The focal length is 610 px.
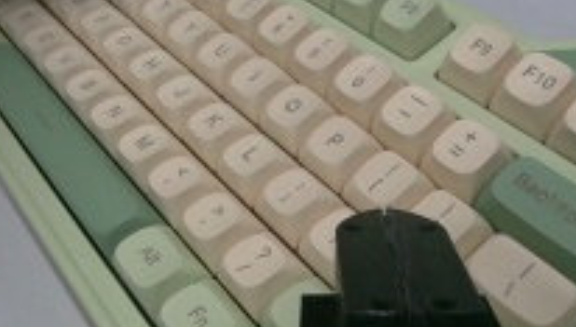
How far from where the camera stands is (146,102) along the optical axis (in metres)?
0.196

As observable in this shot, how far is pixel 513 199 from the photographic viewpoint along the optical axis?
0.134 m

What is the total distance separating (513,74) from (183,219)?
93 mm

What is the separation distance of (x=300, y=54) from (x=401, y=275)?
112 mm

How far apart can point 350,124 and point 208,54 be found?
0.193 ft

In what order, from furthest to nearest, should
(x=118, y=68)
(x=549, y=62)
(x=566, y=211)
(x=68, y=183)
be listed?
(x=118, y=68)
(x=68, y=183)
(x=549, y=62)
(x=566, y=211)

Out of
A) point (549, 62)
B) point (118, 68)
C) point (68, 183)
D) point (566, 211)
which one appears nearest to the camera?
point (566, 211)

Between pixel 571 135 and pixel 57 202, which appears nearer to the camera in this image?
pixel 571 135

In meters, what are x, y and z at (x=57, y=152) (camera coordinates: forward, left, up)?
(0.187, 0.068, 0.003)

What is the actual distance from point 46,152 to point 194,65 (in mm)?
53

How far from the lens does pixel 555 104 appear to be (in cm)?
14.7

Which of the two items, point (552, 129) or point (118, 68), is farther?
point (118, 68)

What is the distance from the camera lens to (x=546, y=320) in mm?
116

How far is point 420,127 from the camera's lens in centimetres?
15.4

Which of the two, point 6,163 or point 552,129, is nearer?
point 552,129

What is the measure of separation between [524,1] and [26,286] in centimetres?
20.2

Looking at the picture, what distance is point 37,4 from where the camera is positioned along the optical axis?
0.247m

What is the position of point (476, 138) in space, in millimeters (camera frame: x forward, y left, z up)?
(147, -46, 6)

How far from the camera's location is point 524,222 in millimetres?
130

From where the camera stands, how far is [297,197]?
5.98 inches

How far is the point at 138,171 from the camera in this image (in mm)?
174

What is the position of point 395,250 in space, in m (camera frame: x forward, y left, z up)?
(0.089, -0.016, -0.013)
